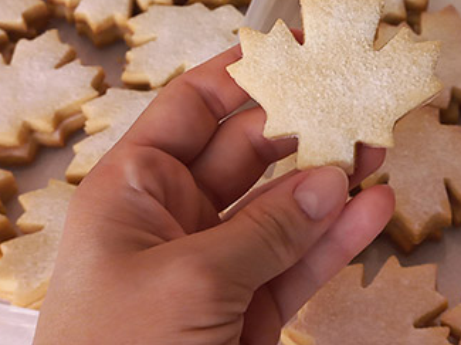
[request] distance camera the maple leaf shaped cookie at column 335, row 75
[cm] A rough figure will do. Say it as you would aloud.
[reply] thirty-three centimetres
